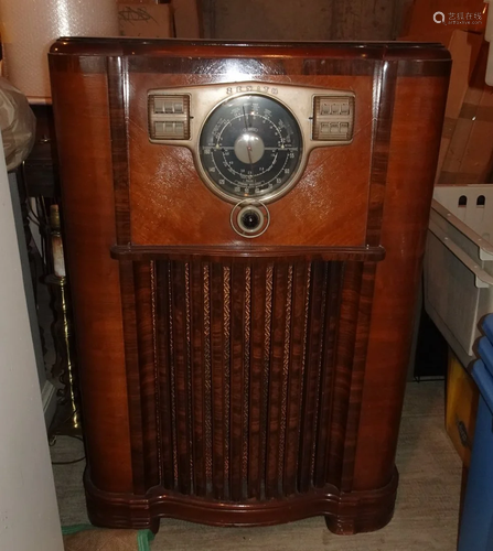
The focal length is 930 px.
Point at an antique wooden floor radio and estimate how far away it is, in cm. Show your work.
Pixel: (245, 270)
Opposite edges: (238, 525), (252, 45)
Apparent size = √((252 - 238)² + (525 - 45)²) = 480 px
True size ≈ 92.4 cm
Depth = focal length × true size / apparent size = 930 × 92.4 / 480 = 179.0 cm
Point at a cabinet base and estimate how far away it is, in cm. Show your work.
Pixel: (248, 511)
Opposite edges: (87, 509), (392, 509)
Apparent size = 392 - 87 = 305 px
True size ≈ 66.7 cm
Depth = focal length × true size / apparent size = 930 × 66.7 / 305 = 203.4 cm
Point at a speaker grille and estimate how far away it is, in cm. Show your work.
Pixel: (253, 374)
Opposite edges: (235, 501), (268, 261)
Apparent size = √((268 - 235)² + (501 - 261)²) = 242 px
True size ≈ 49.8 cm
Depth = focal length × true size / apparent size = 930 × 49.8 / 242 = 191.4 cm
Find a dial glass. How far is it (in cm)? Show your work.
Pixel: (250, 147)
Opposite edges: (234, 197), (266, 97)
Apparent size = √((266 - 234)² + (197 - 97)²) = 105 px
True size ≈ 18.9 cm
Depth = focal length × true size / apparent size = 930 × 18.9 / 105 = 167.4 cm
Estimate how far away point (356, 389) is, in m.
1.911
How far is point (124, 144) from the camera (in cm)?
167.8
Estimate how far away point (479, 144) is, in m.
2.761
